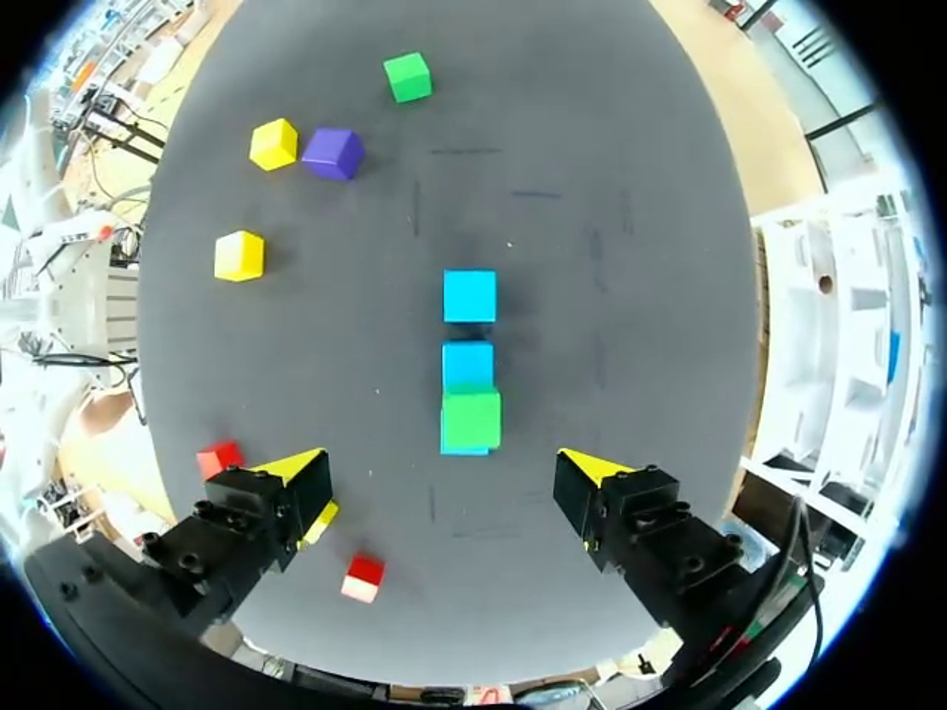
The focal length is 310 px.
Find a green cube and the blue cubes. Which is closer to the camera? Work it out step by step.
Green cube: pixel (472, 417), depth ≈ 15.5 cm
Blue cubes: pixel (472, 293), depth ≈ 18.1 cm
Depths: 15.5 < 18.1
Answer: green cube
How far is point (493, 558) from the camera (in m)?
0.227
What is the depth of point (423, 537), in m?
0.226
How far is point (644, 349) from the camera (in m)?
0.211
